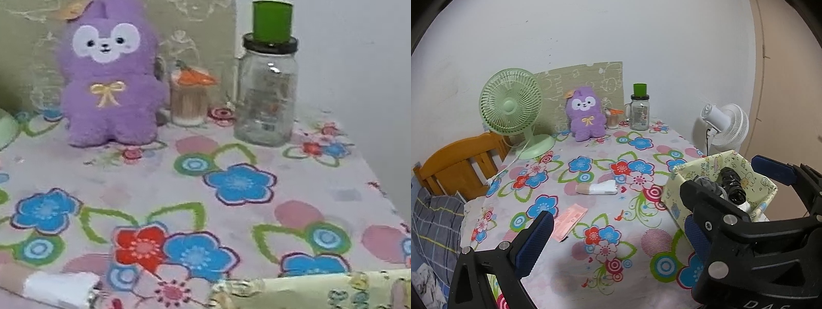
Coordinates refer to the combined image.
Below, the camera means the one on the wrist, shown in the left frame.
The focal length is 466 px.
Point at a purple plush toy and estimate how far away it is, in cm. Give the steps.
Location: (110, 79)
Opposite edges: (60, 73), (157, 65)
Apparent span = √((157 − 60)² + (73 − 65)²) = 97 px
Real span ≈ 13.3 cm
Distance from the camera = focal length × real span ÷ apparent span = 466 × 13.3 ÷ 97 = 63.9 cm
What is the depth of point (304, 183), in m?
0.531
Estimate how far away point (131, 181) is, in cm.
54.3
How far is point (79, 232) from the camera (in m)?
0.464
